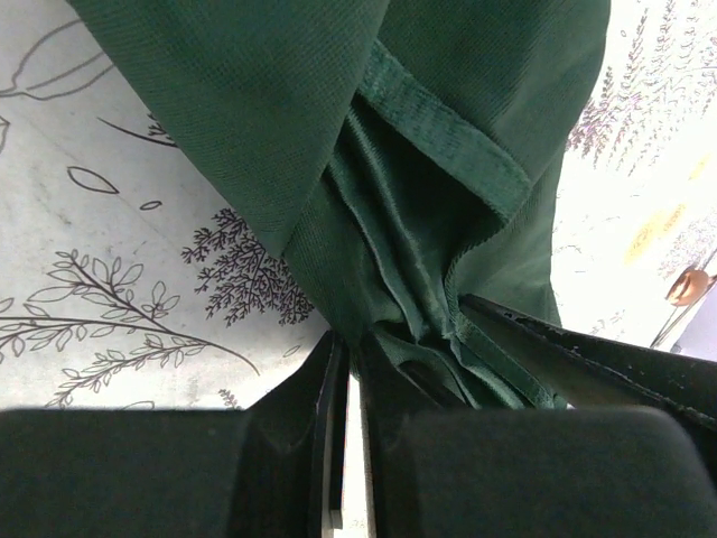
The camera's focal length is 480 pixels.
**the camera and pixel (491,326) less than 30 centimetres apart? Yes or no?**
yes

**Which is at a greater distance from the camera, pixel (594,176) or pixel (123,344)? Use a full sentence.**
Between pixel (594,176) and pixel (123,344), the one lying at greater depth is pixel (594,176).

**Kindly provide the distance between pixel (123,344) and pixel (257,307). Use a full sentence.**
The Euclidean distance from pixel (123,344) to pixel (257,307) measures 3.2 centimetres.

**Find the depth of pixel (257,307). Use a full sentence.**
Pixel (257,307) is at a depth of 12.3 centimetres.

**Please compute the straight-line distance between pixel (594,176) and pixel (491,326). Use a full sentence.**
In the real scene, pixel (594,176) and pixel (491,326) are separated by 9.4 centimetres, point to point.

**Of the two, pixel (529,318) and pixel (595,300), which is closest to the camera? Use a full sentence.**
Of pixel (529,318) and pixel (595,300), the shallower in depth is pixel (529,318).

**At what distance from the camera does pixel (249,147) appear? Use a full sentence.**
Pixel (249,147) lies at roughly 9.5 centimetres from the camera.

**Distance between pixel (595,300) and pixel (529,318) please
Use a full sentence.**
A straight line from pixel (595,300) to pixel (529,318) would be 18.1 centimetres long.

